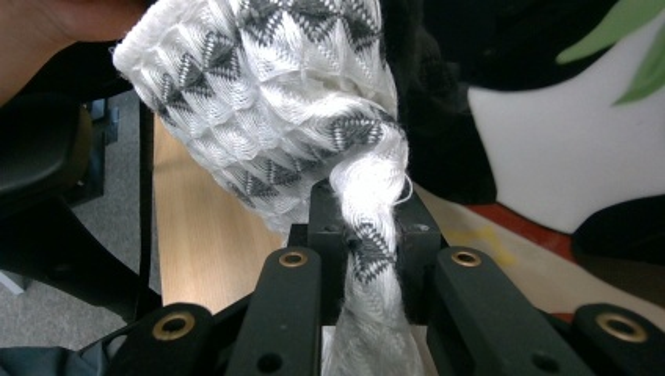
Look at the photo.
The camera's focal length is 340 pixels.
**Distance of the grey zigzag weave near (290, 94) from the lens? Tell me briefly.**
I'd say 8.4 centimeters.

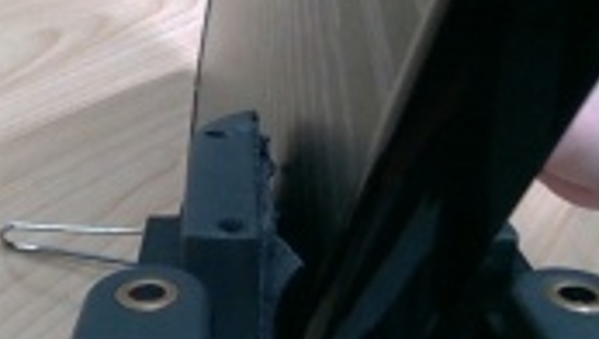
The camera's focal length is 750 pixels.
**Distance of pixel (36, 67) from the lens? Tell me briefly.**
I'd say 35.4 centimeters.

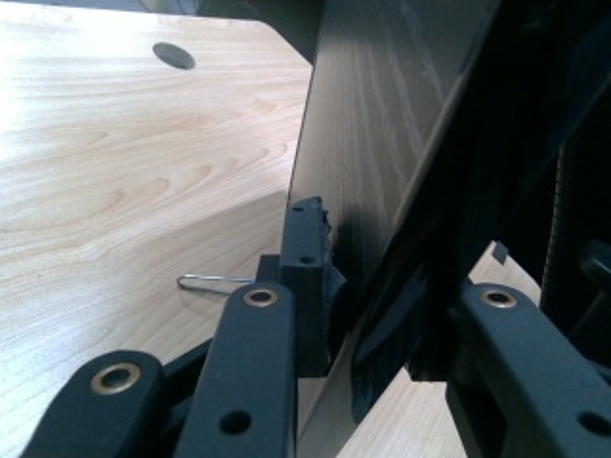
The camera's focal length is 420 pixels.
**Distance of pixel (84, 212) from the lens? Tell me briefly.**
I'd say 29.4 centimeters.

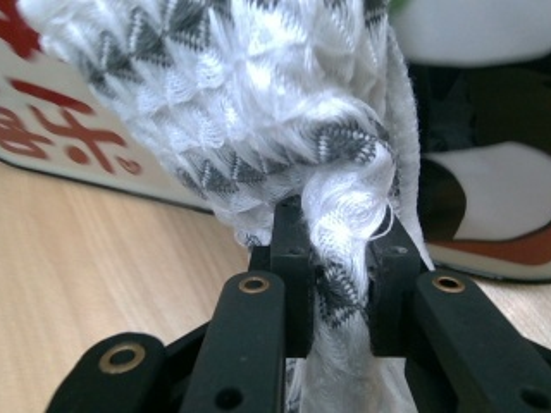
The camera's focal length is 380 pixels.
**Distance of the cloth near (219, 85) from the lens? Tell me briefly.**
I'd say 8.3 centimeters.

